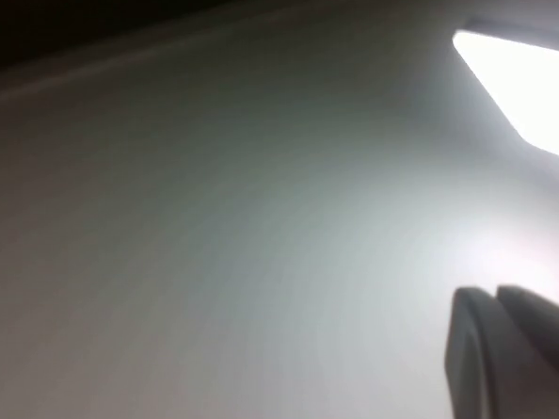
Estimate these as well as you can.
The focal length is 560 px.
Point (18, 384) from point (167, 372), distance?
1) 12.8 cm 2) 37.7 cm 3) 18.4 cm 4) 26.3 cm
4) 26.3 cm
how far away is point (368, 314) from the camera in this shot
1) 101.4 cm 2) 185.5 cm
1) 101.4 cm
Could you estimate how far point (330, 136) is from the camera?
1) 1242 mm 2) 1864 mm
1) 1242 mm
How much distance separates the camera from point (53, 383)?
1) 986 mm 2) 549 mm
1) 986 mm
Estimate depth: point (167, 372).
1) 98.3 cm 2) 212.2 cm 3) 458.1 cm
1) 98.3 cm
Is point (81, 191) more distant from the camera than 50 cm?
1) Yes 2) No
1) Yes
